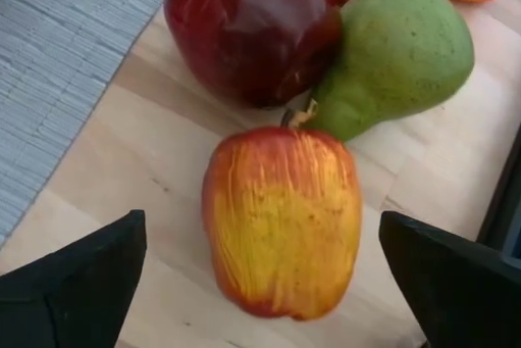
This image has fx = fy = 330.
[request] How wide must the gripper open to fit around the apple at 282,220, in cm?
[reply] That'd be about 6.7 cm.
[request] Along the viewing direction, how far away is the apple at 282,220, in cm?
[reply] About 13.0 cm from the camera.
